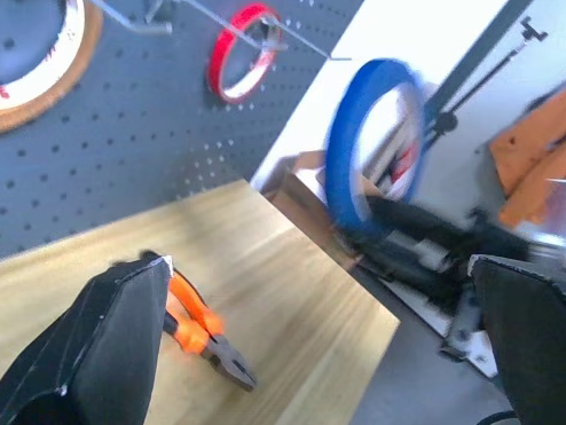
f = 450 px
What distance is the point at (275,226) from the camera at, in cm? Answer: 59.5 centimetres.
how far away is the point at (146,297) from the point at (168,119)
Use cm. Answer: 32.4 centimetres.
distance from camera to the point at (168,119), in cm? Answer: 39.1 centimetres.
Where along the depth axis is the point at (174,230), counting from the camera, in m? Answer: 0.473 metres.
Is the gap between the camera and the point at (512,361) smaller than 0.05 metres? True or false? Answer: False.
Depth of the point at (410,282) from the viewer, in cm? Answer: 28.0 centimetres.
